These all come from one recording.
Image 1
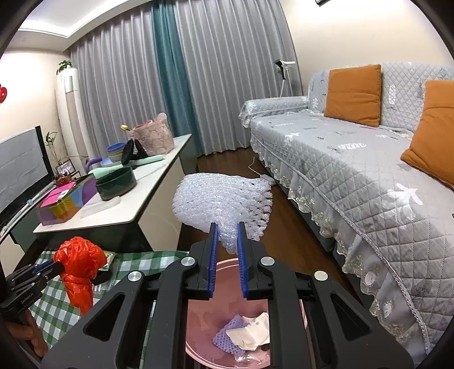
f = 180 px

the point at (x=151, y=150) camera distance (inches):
32.5
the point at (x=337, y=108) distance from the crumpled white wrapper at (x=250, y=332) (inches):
51.1
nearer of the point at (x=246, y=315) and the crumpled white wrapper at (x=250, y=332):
crumpled white wrapper at (x=250, y=332)
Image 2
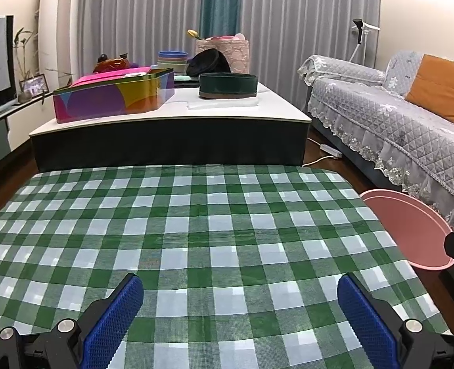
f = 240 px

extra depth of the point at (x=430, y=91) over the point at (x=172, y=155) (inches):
21.9
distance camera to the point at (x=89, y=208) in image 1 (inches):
15.7
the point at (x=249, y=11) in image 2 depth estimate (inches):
70.8
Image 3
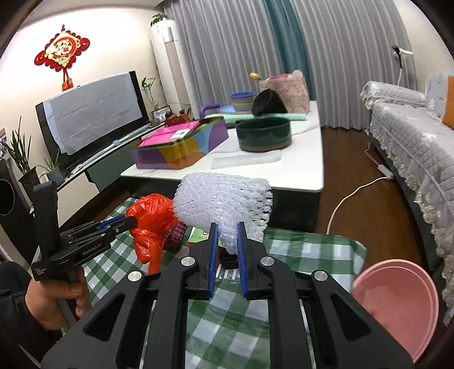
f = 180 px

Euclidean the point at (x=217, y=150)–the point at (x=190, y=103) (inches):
67.1
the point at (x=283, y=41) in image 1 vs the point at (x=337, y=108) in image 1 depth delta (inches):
26.1
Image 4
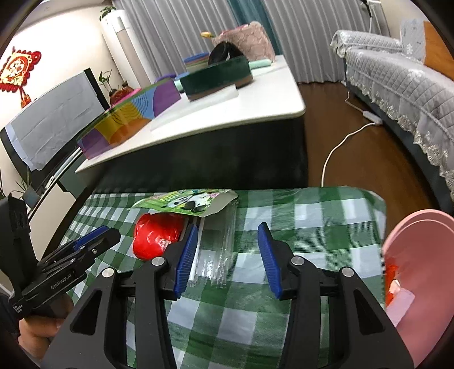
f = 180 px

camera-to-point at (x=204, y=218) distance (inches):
8.7
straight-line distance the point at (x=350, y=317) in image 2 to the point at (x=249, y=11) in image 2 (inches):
93.1
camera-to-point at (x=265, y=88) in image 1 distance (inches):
75.0
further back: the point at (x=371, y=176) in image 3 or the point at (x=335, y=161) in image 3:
point at (x=335, y=161) in image 3
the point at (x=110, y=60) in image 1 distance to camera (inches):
58.0
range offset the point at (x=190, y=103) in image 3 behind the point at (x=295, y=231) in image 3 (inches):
62.2
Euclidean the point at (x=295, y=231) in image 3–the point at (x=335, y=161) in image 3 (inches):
42.0
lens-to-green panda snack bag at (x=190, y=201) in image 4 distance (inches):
6.6
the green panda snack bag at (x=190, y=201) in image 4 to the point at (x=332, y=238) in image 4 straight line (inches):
5.8
